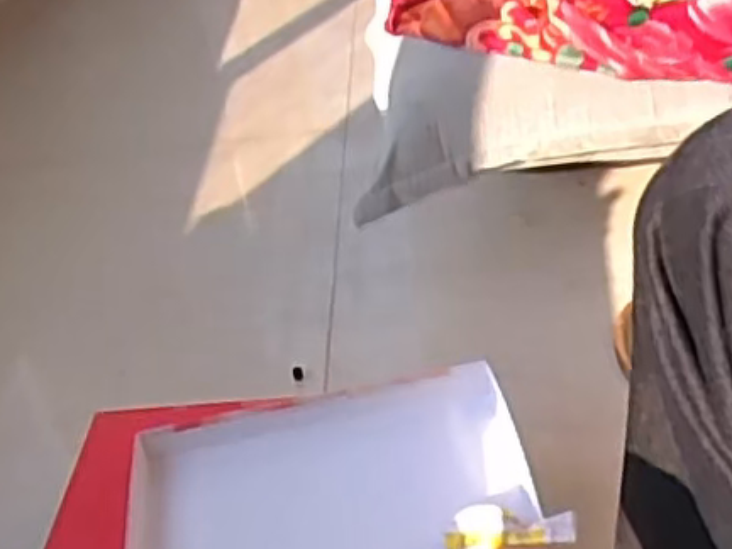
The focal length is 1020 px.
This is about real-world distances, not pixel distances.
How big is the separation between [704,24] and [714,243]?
580 millimetres

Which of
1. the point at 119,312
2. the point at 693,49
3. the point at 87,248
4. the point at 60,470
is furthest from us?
the point at 87,248

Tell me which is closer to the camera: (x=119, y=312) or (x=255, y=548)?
(x=255, y=548)

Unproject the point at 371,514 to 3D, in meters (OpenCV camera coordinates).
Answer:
(0.005, 0.178, 0.772)

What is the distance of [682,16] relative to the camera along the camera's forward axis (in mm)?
913

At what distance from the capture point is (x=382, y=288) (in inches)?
43.87

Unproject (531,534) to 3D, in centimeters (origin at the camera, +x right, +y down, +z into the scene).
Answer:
(10.8, 16.9, 67.1)

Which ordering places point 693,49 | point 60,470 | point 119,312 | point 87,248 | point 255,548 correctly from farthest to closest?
point 87,248, point 119,312, point 60,470, point 693,49, point 255,548

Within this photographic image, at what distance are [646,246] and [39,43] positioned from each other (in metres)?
1.38

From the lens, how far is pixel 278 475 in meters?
0.79

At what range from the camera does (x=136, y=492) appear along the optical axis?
2.567ft

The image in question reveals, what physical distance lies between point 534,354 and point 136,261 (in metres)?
0.48

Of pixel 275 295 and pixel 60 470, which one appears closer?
pixel 60 470

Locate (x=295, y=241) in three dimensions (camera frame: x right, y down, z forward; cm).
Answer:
(-8.6, -4.1, 125.3)

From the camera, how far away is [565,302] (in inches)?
41.25

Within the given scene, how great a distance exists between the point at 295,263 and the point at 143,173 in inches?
10.43

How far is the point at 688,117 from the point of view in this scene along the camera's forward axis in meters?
0.92

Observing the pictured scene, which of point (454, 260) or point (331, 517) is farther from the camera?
point (454, 260)

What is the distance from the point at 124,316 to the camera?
3.618 ft

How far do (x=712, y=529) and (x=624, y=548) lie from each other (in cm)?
8.6

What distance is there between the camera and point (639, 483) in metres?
0.54

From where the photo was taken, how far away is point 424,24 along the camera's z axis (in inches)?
37.52

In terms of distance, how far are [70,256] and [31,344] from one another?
0.565 feet
